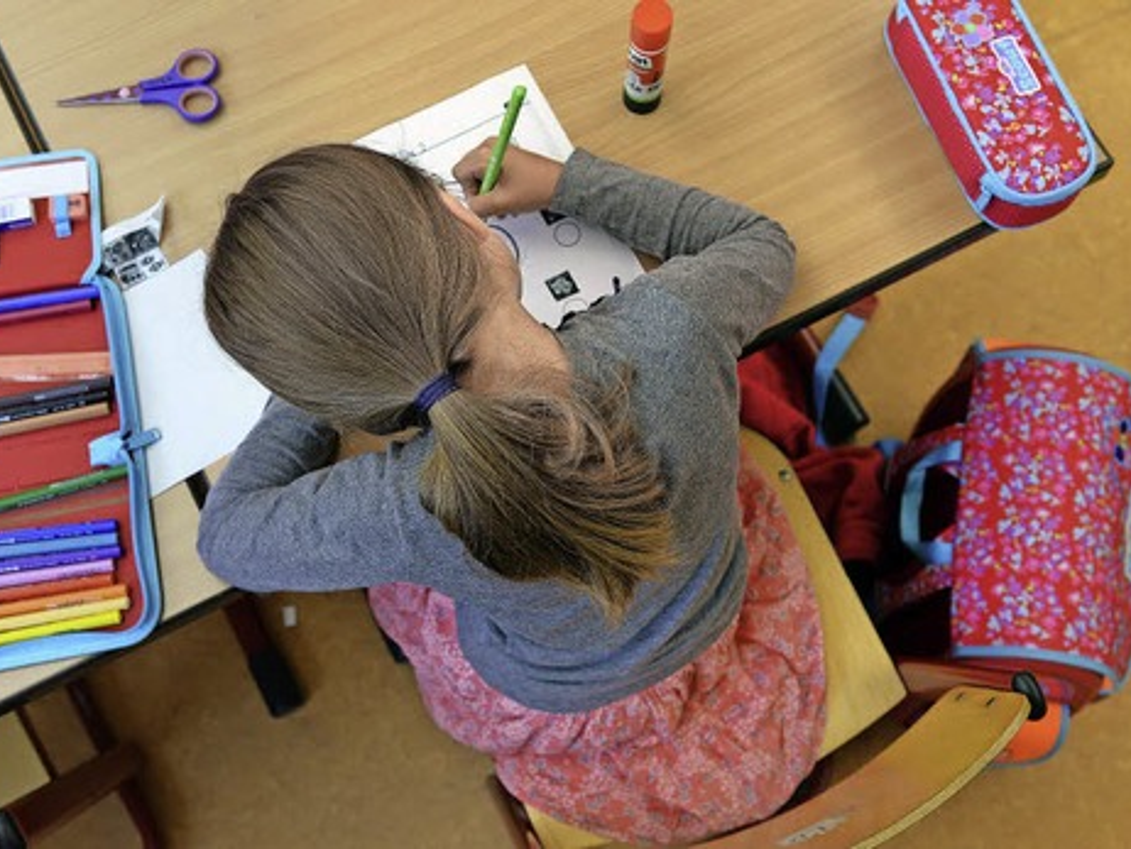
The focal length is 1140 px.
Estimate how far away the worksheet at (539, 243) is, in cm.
112.0
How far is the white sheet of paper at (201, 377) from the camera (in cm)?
108.6
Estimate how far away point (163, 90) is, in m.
1.148
